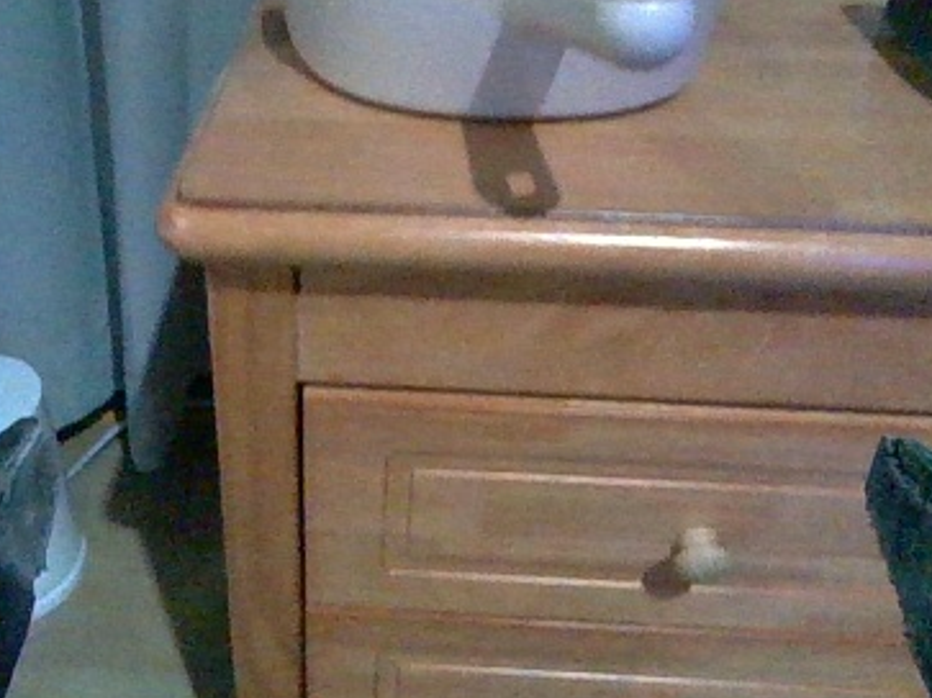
does the gripper need to shift left to line up with the wooden nightstand no
What distance along the pointing axis separates the jaws from the wooden nightstand? 26.9 cm
